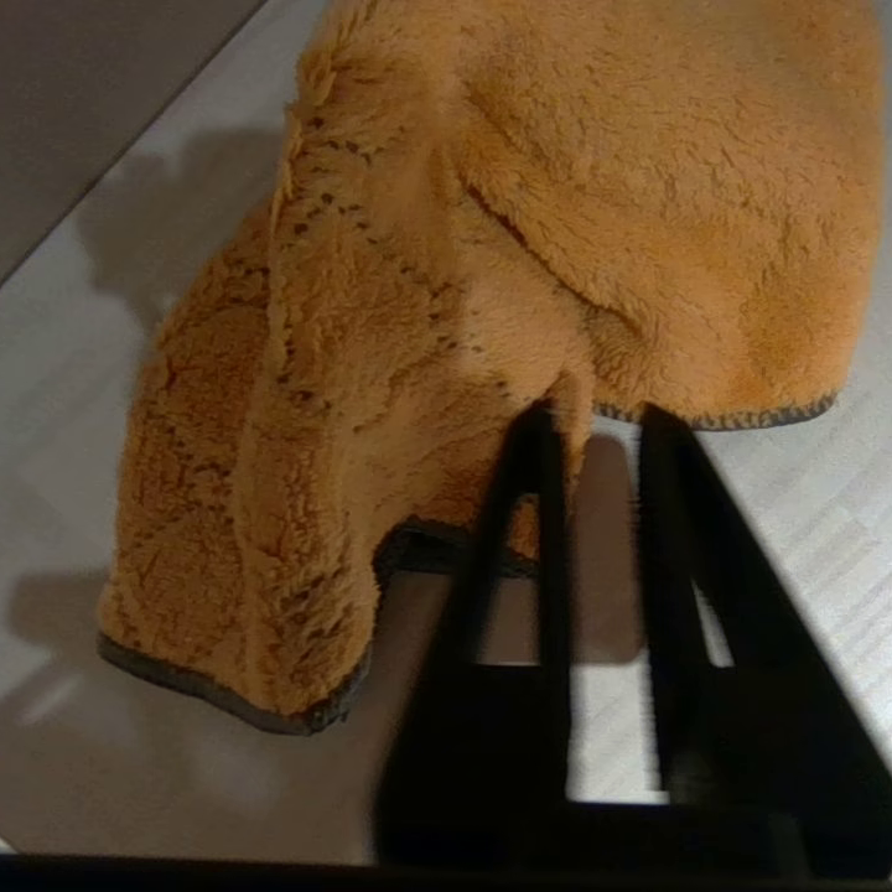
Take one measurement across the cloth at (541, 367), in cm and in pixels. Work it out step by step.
Physical size ≈ 14.6 cm
Edges: (144, 367), (848, 367)
Apparent size = 848 − 144 = 704 px
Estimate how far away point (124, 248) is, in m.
0.184
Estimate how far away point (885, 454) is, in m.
0.191
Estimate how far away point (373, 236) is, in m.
0.119
